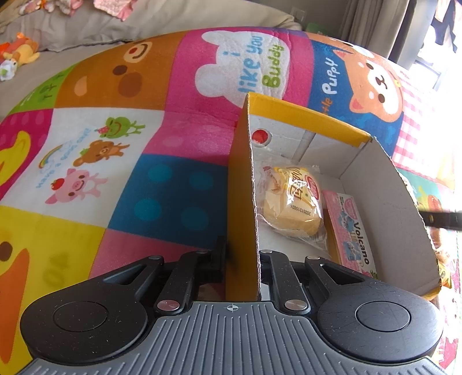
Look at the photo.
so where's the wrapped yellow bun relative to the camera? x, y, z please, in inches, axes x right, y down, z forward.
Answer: [1.7, 0.5, 6.7]
